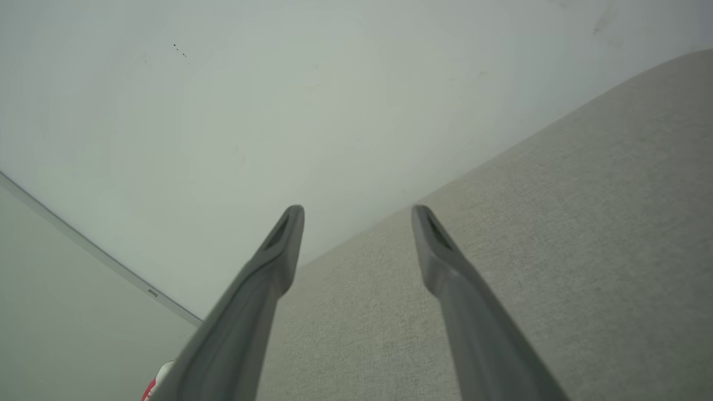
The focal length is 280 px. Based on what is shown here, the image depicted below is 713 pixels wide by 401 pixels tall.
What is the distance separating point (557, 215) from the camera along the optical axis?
0.819ft

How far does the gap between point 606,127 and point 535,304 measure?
23.3 centimetres

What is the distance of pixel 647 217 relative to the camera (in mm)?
195

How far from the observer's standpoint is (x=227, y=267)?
901mm

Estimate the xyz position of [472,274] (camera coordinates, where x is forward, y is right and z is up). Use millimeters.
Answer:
(73, 32, -21)

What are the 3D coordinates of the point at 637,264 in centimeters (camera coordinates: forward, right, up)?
(17.8, 19.7, -4.8)

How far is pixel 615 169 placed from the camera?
0.803 feet

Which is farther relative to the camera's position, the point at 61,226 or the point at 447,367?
the point at 61,226

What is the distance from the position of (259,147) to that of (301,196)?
0.157m

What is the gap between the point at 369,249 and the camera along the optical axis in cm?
43.9

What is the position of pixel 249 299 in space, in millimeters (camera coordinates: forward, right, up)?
(70, -27, -27)

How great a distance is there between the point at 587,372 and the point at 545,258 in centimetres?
9.1

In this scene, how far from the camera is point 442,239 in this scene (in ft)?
0.285

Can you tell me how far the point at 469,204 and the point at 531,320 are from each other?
0.570 feet

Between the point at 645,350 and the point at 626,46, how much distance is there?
0.576 meters

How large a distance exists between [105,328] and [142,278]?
7.81 inches

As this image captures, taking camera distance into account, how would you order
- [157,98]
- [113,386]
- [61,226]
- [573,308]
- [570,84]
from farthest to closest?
1. [61,226]
2. [113,386]
3. [157,98]
4. [570,84]
5. [573,308]

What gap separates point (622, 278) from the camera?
179mm

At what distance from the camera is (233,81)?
1.943ft

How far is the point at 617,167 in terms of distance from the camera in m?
0.244

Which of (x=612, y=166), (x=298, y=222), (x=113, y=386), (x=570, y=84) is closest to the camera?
(x=298, y=222)

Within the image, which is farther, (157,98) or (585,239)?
(157,98)

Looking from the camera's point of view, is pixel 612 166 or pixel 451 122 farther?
pixel 451 122
